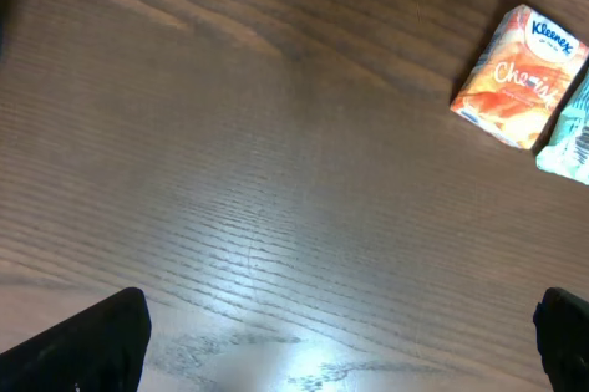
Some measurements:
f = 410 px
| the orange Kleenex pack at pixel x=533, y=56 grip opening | 5.3 centimeters |
